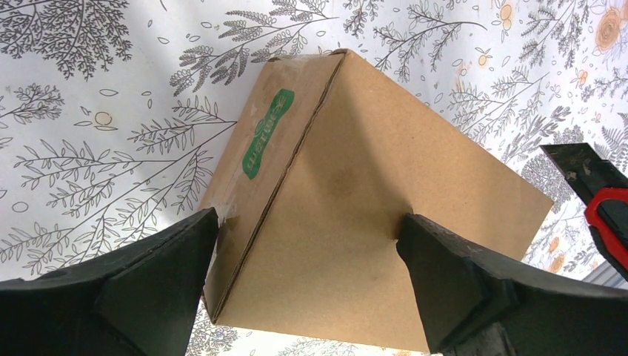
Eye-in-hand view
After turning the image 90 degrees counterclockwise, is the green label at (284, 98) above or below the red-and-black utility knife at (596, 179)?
below
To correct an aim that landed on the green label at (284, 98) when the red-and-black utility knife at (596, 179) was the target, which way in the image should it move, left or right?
right
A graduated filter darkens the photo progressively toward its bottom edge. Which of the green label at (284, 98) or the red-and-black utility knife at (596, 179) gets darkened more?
the red-and-black utility knife
